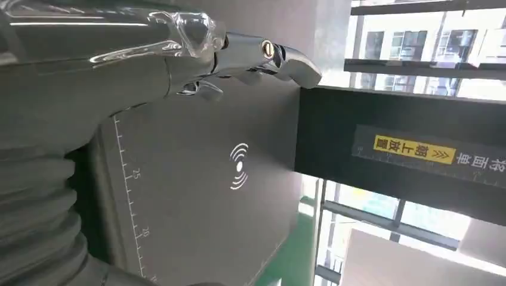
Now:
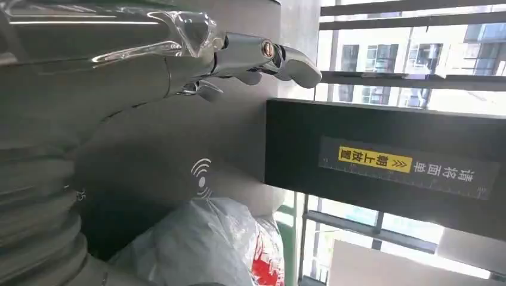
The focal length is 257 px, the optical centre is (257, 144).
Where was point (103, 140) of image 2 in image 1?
[155, 122]
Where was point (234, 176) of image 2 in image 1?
[267, 163]
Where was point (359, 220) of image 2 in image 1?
[377, 213]
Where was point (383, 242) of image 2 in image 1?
[402, 236]
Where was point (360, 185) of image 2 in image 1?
[396, 176]
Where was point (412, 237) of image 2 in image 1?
[431, 232]
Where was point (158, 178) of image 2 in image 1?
[201, 162]
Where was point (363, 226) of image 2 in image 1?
[381, 218]
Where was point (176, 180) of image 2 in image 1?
[216, 164]
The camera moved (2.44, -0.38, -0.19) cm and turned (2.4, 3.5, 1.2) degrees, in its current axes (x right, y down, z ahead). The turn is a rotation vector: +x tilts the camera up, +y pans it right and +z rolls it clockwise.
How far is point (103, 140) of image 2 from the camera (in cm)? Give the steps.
Same point in image 1: (155, 122)
Lens distortion: small
With the camera's turn undone = (155, 122) rotated by (-2.4, -3.5, -1.2) degrees = (136, 135)
Disparity in x = 136 − 103 = 33 px
Pixels from centre = 136 − 257 = -121 px
Depth = (focal length × move right − pixels from centre × move ahead) / disparity = (257 × 2.44 − (-121) × (-0.19)) / 33 = (627.08 − 22.99) / 33 = 604.09 / 33 = 18.3 cm
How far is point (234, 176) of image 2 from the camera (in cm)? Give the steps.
Same point in image 1: (267, 163)
Lens distortion: small
With the camera's turn undone = (267, 163) rotated by (-2.4, -3.5, -1.2) degrees = (252, 174)
Disparity in x = 252 − 234 = 18 px
Pixels from centre = 252 − 257 = -5 px
Depth = (focal length × move right − pixels from centre × move ahead) / disparity = (257 × 2.44 − (-5) × (-0.19)) / 18 = (627.08 − 0.95) / 18 = 626.13 / 18 = 34.8 cm
